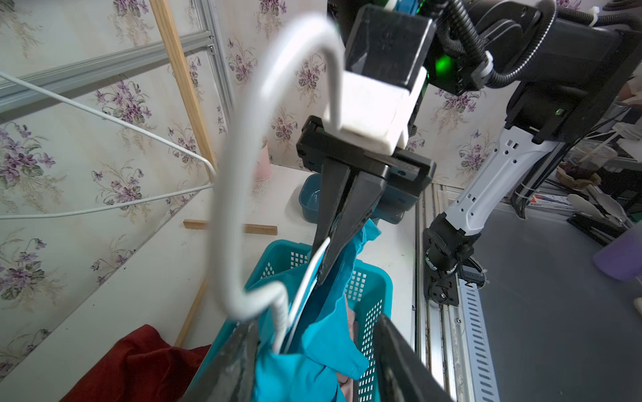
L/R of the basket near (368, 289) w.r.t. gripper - right
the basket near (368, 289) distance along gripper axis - 0.272 meters
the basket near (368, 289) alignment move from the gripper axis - right by 0.107 meters, then down by 0.279 meters
